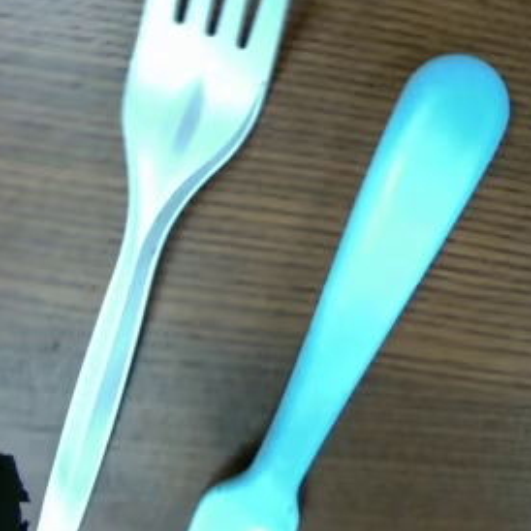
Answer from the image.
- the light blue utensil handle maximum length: 4 inches
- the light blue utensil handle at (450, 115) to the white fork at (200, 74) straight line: 2 inches
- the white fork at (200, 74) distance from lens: 5 inches
